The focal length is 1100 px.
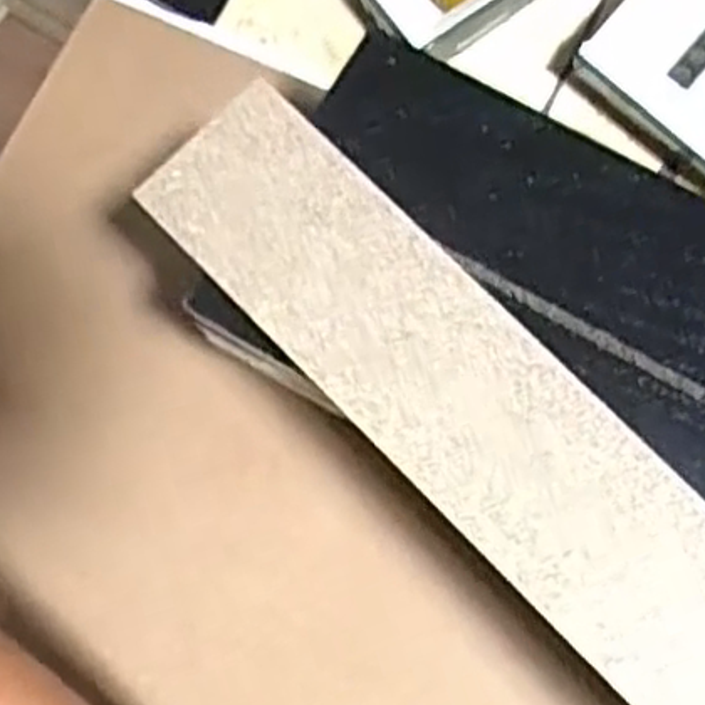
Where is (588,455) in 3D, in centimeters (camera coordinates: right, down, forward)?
(6.8, 3.0, 31.0)

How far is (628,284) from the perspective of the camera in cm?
33.4

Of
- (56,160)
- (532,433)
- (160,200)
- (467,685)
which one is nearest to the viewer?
(532,433)

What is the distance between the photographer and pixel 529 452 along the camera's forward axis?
1.029 ft

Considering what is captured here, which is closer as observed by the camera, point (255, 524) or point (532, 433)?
point (532, 433)

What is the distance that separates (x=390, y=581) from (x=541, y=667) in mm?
66

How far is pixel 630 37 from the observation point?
456mm

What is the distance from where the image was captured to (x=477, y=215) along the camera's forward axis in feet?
1.15

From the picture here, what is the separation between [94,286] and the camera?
482 millimetres

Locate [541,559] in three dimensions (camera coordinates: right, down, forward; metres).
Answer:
(0.053, 0.058, 0.304)

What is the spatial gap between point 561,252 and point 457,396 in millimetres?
60

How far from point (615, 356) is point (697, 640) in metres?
0.09

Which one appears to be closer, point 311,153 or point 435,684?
point 311,153

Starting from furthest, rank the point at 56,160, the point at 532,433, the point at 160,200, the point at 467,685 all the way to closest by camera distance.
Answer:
1. the point at 56,160
2. the point at 467,685
3. the point at 160,200
4. the point at 532,433

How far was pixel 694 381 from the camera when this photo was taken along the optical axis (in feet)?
1.07

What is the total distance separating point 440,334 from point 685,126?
7.56 inches

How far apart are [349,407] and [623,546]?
89mm

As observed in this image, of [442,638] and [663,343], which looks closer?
[663,343]

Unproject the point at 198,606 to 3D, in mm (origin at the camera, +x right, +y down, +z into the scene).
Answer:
(-60, 100, 432)

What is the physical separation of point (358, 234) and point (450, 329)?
0.04 meters

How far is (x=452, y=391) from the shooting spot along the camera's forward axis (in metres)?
0.32

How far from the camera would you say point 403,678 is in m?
0.41

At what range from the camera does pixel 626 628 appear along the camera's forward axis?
0.974 ft
